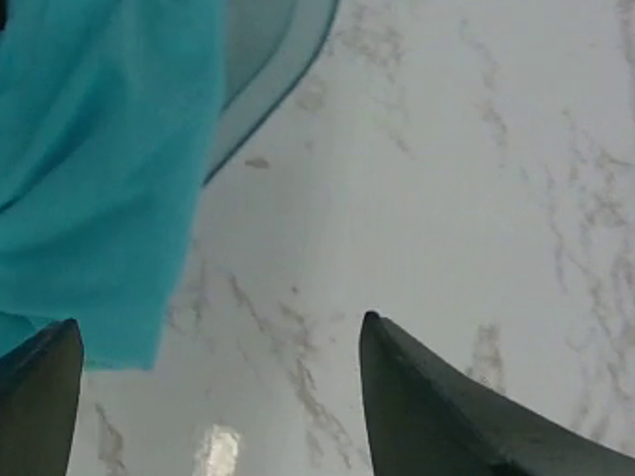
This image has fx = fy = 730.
Q1. i need the depth for the spot at (520, 99)
Give it in m.
A1. 0.399 m

Q2. Say which is nearer to the lens: the spot at (94, 75) or the spot at (301, 224).
A2. the spot at (94, 75)

Q3. Report the point-to-point distance between the spot at (94, 75) and the spot at (520, 99). Give it in m.
A3. 0.248 m

Q4. Is the spot at (462, 84) further away from the camera than the spot at (198, 224)? Write 1 for yes and 0 for no.
A4. 1

Q5. Checking: how far is the spot at (421, 187) from my camera right now? Give it in m.
A5. 0.375 m

Q6. From where this photo was taken, how far away is the spot at (363, 239)? Give it in m.
A6. 0.361 m

